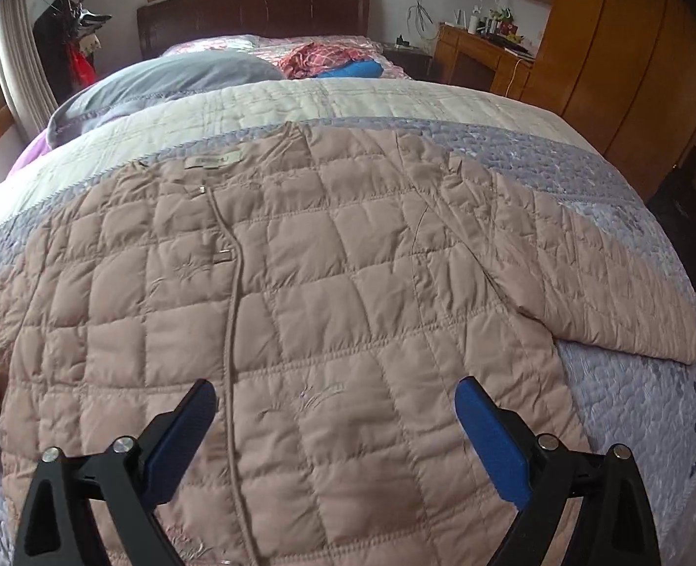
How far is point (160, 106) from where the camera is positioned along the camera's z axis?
15.46 inches

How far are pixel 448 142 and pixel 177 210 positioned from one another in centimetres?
32.6

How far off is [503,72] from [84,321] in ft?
7.89

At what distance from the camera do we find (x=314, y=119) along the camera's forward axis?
1.134 feet

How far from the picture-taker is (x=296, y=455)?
13.9 centimetres

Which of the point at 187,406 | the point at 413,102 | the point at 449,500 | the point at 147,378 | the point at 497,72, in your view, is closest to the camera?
the point at 187,406

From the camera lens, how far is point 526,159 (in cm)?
36.2

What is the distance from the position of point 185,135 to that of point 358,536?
1.484 ft

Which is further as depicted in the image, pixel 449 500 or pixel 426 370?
pixel 426 370

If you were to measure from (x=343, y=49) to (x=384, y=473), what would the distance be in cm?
162.1

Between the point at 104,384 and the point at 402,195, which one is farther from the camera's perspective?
the point at 402,195

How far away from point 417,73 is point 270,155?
2.50 metres

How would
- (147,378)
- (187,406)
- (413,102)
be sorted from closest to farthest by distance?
(187,406), (147,378), (413,102)

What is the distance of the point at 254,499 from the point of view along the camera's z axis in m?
0.12

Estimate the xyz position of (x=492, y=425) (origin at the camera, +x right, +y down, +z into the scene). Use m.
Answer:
(0.046, 0.045, 0.080)

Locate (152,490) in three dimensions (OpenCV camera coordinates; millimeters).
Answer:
(-51, 54, 52)

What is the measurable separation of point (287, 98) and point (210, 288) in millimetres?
349

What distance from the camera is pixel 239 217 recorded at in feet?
0.75

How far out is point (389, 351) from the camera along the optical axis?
6.97 inches

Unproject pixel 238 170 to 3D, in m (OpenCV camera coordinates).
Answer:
(-0.104, -0.109, 0.261)

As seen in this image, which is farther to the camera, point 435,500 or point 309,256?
point 309,256

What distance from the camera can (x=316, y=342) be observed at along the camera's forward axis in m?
0.18

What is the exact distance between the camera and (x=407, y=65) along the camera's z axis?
1.95 m
